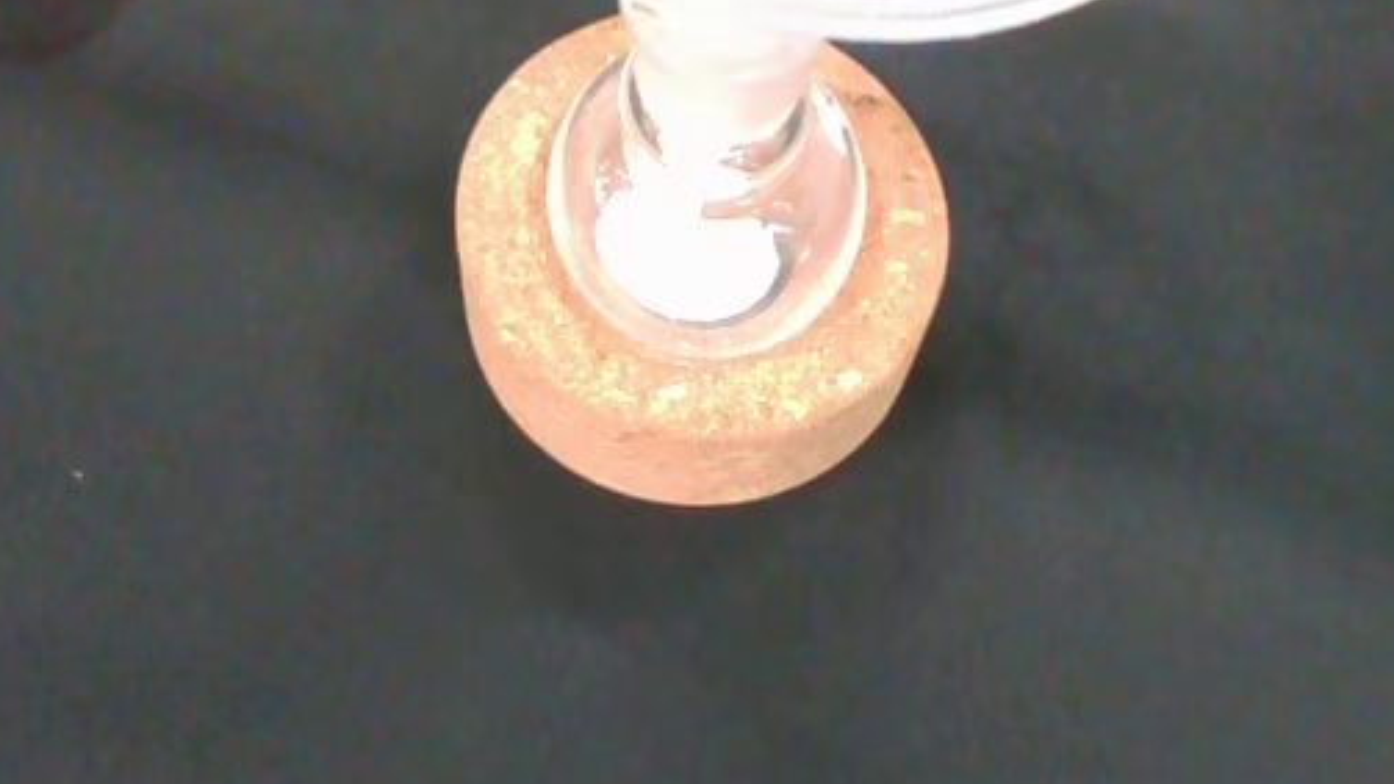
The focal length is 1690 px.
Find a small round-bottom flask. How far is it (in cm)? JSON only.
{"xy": [702, 209], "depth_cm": 24.5}
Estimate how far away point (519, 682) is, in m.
0.27
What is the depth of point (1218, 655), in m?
0.28
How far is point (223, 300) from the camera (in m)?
0.28
